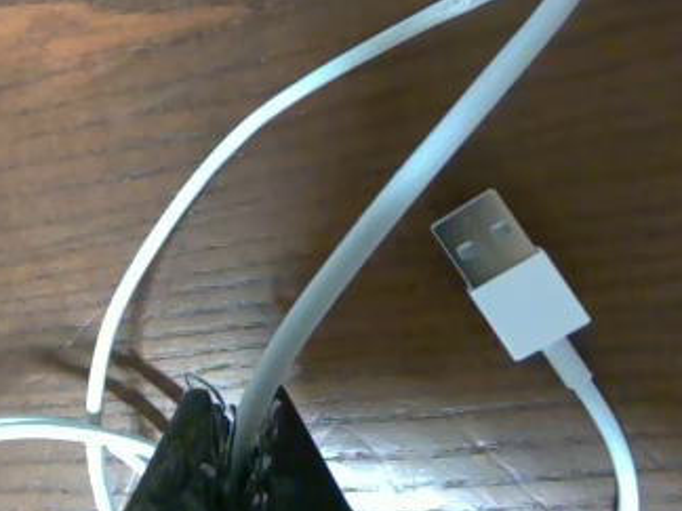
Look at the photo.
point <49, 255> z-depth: 5 in
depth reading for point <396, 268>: 5 in
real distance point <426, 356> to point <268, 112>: 2 in
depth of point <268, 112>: 5 in
